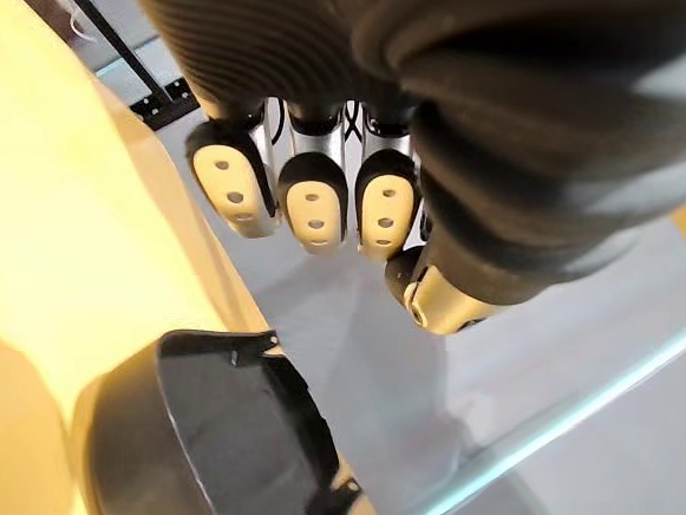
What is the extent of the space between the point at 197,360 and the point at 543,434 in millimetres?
847

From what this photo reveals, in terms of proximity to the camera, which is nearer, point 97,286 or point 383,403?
point 97,286

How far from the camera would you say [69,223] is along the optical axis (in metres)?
0.205

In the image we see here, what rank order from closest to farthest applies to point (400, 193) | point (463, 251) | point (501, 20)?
point (501, 20)
point (463, 251)
point (400, 193)

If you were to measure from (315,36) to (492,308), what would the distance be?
0.214 ft

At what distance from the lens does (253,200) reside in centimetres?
12.4

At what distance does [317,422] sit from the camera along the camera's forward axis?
357mm

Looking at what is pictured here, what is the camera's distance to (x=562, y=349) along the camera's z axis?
0.808 m

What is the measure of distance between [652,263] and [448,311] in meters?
1.056

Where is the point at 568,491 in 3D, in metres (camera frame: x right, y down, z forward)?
(0.499, 0.519, 0.750)

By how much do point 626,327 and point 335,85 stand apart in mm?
1023

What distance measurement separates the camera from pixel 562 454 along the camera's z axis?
0.765 meters

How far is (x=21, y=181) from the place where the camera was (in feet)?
0.610

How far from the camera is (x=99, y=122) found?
1.112 ft

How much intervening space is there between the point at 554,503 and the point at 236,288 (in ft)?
2.727

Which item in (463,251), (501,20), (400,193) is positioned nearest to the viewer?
(501,20)

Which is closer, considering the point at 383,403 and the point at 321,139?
the point at 321,139

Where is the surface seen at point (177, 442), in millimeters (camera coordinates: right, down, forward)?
(-50, 56, 109)

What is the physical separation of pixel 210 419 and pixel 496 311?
0.182 m

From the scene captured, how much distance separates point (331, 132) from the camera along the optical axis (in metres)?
0.121

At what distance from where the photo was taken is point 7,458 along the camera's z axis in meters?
0.106

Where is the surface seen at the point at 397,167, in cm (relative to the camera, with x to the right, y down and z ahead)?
(1.6, -2.6, 10.5)

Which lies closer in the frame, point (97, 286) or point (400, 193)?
point (400, 193)
